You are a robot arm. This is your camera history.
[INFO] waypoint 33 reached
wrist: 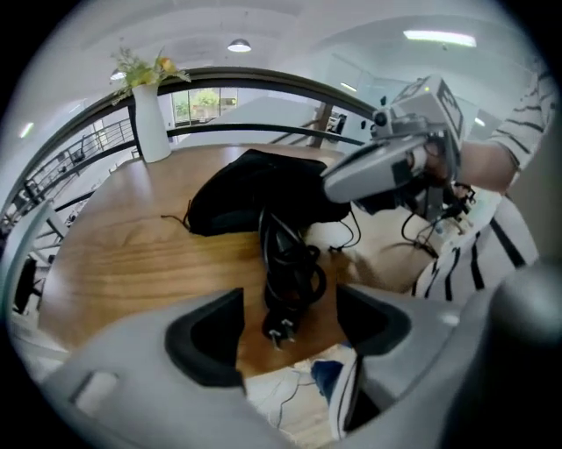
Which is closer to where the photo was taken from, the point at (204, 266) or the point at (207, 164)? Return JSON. {"value": "point at (204, 266)"}
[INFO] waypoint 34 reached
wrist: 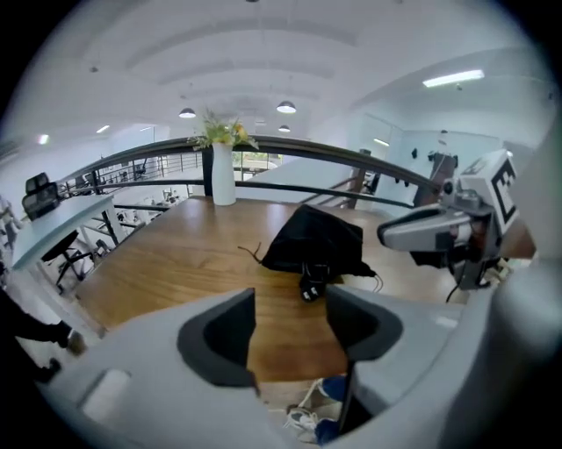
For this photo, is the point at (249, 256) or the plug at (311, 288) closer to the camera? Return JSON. {"value": "plug at (311, 288)"}
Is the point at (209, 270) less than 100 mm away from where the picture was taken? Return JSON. {"value": false}
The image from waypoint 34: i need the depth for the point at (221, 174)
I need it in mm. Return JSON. {"value_mm": 478}
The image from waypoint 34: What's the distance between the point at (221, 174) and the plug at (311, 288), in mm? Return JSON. {"value_mm": 504}
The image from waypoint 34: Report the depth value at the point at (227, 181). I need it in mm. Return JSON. {"value_mm": 506}
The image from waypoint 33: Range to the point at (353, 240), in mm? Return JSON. {"value_mm": 210}
